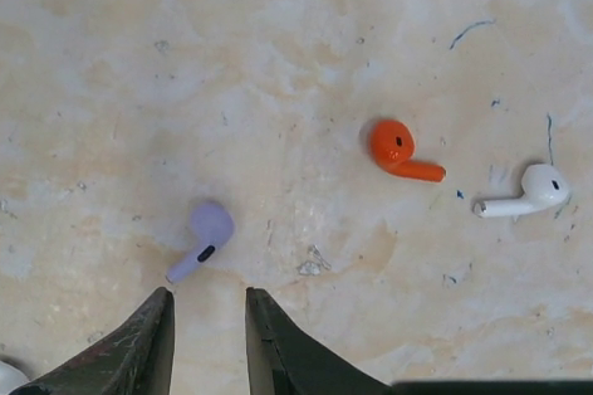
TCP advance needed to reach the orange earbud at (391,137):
5.3 cm
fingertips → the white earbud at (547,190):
13.0 cm
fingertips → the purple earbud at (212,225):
3.8 cm
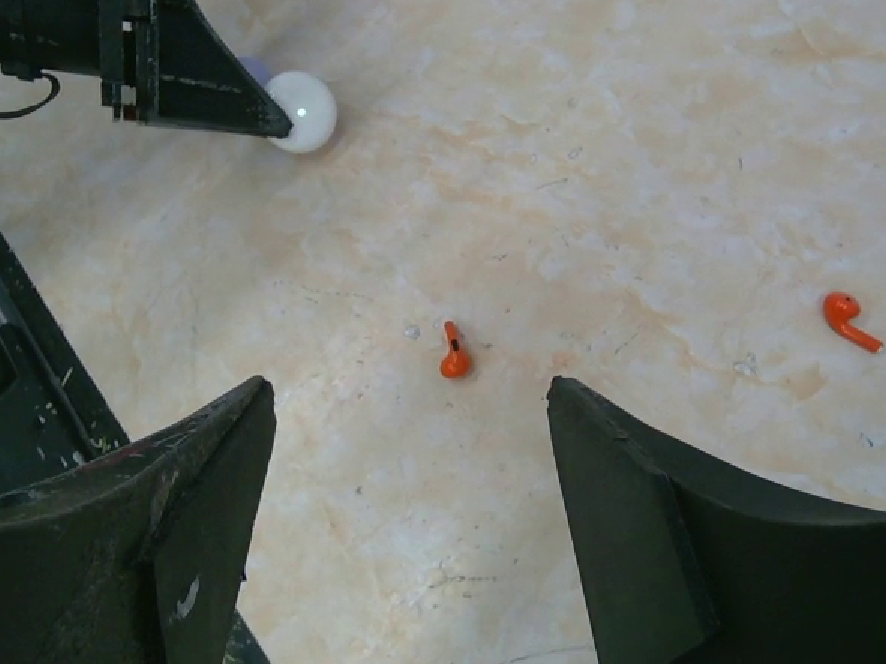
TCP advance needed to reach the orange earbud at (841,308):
9.6 cm
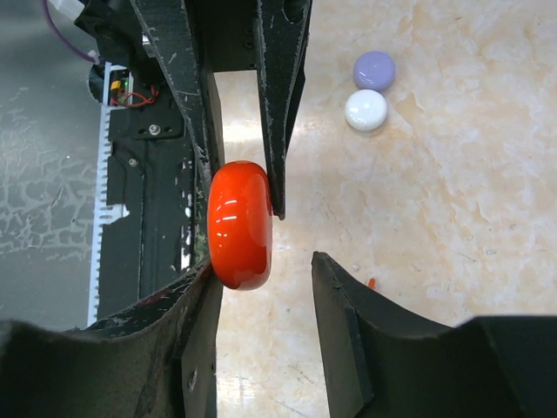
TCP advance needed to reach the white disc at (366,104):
26.5 cm
